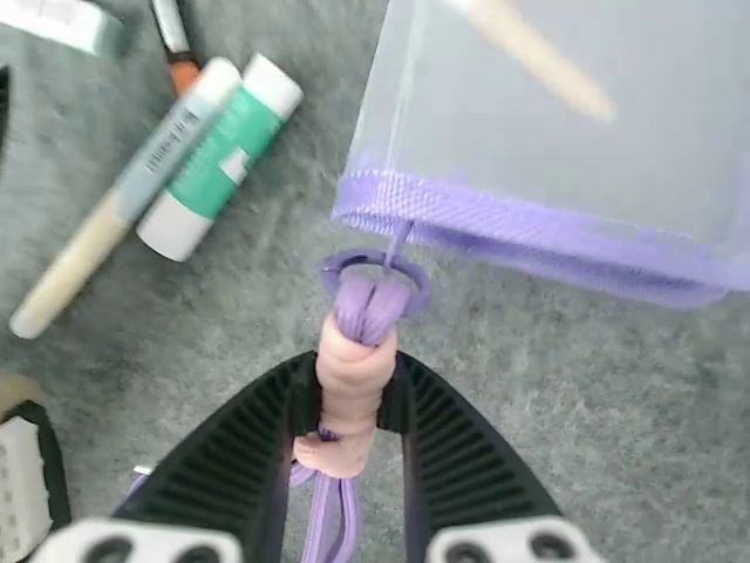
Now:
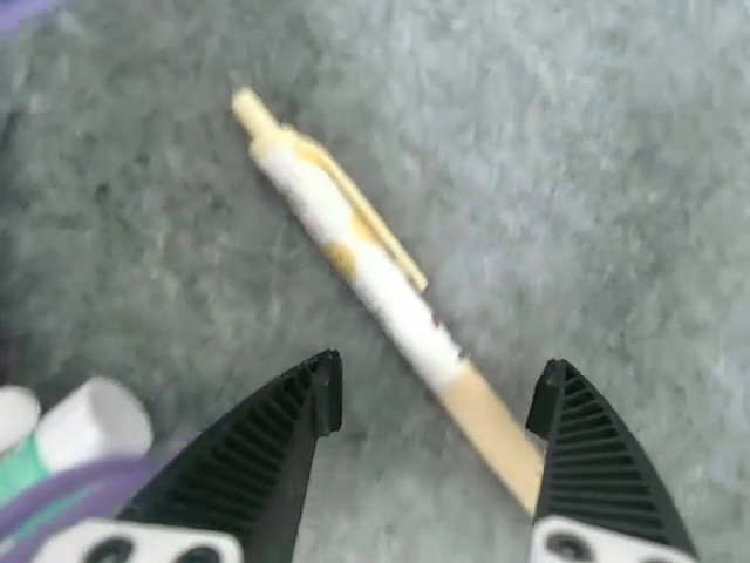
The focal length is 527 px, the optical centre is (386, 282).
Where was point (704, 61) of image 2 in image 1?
out of view
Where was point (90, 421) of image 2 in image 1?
[271, 73]
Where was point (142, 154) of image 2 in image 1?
out of view
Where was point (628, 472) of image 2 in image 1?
on the gripper
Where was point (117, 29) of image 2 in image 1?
out of view
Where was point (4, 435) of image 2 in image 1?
[229, 92]
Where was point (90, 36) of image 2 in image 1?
out of view
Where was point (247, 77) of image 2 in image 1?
out of view
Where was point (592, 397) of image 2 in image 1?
on the gripper
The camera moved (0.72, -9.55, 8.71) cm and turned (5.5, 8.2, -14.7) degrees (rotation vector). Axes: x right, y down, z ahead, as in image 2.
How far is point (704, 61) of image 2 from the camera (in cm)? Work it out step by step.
Same point in image 1: out of view, so can't triangulate
Estimated depth ≈ 13.0 cm
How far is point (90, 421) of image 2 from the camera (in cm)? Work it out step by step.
Same point in image 1: (271, 73)
Lens distortion: small
With the camera's turn undone = (271, 73) rotated by (-5.5, -8.2, 14.7) degrees = (247, 92)
Disparity in y = 92 − 421 = -329 px
Pixels from centre = 92 − 282 = -190 px
Depth = (focal length × move down − pixels from centre × move ahead) / disparity = (527 × (-9.55) − (-190) × 8.71) / (-329) = (-5032.85 − (-1654.9)) / (-329) = -3377.95 / (-329) = 10.3 cm
